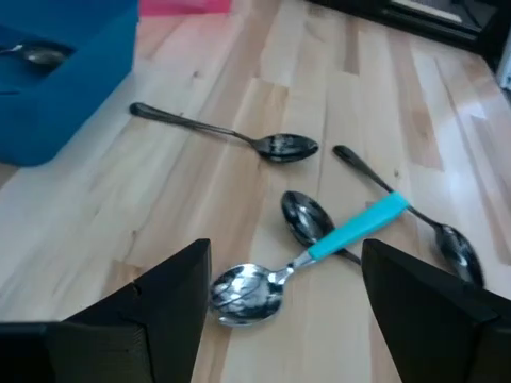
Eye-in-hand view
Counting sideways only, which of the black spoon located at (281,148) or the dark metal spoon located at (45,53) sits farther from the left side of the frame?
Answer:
The black spoon
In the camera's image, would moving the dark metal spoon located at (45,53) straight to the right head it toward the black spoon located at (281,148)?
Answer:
Yes
